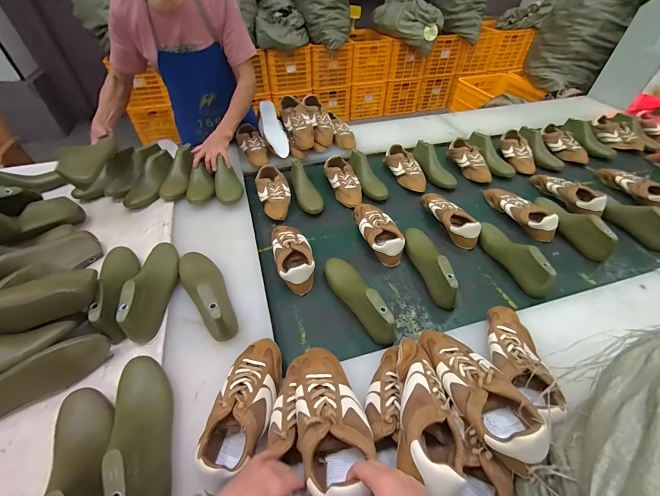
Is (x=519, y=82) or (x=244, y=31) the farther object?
(x=519, y=82)

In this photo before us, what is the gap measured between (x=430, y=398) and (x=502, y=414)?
0.15m

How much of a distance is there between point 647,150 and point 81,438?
84.38 inches

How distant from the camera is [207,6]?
2.969 feet

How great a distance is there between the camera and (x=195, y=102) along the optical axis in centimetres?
108.9

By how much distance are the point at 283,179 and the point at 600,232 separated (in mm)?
998

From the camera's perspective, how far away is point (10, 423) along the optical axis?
0.52m

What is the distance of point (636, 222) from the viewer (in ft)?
3.09

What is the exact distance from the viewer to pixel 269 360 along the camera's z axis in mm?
573

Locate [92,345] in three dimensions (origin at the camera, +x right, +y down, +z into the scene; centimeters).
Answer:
(-46.3, 19.0, 56.2)

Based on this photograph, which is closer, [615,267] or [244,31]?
[615,267]

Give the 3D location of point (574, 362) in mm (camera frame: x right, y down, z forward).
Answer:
(434, 203, 528)

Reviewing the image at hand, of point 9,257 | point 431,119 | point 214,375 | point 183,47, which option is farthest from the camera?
point 431,119

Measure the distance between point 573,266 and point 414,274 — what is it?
18.76 inches

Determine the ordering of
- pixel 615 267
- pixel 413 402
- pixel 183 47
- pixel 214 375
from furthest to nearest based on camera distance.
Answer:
pixel 183 47
pixel 615 267
pixel 214 375
pixel 413 402

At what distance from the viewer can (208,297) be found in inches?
23.89

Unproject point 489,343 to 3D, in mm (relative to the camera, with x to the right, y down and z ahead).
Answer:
(324, 194, 600)

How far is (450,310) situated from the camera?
760 mm

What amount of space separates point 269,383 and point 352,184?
75.5 cm

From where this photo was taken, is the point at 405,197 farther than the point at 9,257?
Yes

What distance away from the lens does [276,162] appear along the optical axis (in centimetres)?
120.0

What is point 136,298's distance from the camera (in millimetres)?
615

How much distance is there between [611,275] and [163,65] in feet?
4.97
